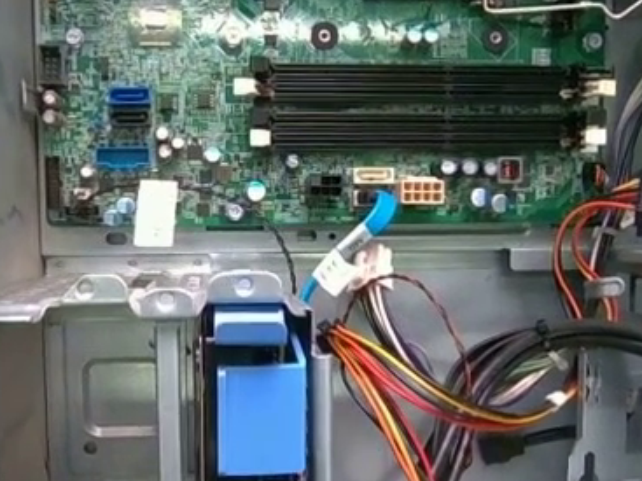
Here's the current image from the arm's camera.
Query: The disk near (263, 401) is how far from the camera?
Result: Approx. 6.3 inches.
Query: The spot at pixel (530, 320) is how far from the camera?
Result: Approx. 13.2 inches.
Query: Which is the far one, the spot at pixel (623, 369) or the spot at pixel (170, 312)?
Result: The spot at pixel (623, 369).
